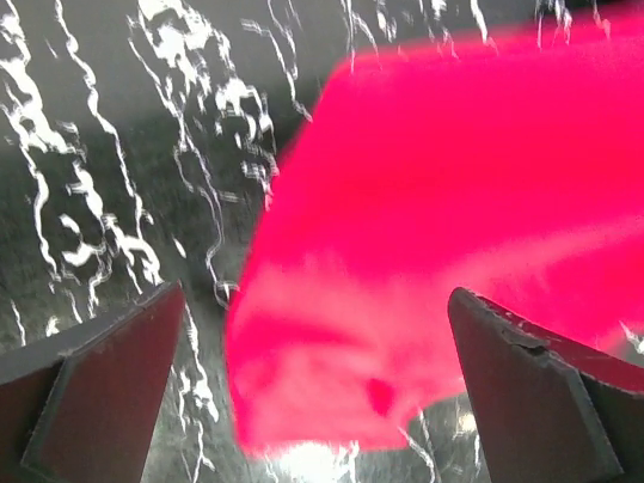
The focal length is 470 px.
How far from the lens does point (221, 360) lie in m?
0.314

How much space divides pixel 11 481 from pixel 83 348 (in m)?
0.026

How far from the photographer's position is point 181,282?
311mm

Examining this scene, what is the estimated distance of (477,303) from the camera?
0.129 m

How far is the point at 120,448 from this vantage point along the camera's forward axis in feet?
0.344

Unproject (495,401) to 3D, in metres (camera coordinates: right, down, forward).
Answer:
(0.042, 0.039, 0.114)

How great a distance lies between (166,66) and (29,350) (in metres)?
0.275

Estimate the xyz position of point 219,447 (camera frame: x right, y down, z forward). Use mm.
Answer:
(-68, 137, 309)

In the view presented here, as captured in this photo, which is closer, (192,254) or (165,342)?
(165,342)

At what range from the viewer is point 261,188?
0.332 m

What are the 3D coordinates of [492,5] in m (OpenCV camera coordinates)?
(0.149, -0.207, 0.403)

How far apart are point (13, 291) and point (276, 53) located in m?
0.238

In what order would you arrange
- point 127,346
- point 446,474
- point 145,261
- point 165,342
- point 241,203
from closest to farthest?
point 127,346 → point 165,342 → point 145,261 → point 241,203 → point 446,474

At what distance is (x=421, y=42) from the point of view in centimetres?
37.9

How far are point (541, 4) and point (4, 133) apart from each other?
17.54 inches

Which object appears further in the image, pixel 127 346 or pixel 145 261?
pixel 145 261

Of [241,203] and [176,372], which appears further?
[241,203]

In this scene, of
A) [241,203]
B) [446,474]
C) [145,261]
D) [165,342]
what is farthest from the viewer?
[446,474]

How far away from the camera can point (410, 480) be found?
346 mm

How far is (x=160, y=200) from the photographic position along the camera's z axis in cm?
31.1

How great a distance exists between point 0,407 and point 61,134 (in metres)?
0.277

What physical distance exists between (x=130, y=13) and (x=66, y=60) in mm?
54

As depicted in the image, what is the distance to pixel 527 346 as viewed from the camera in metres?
0.097
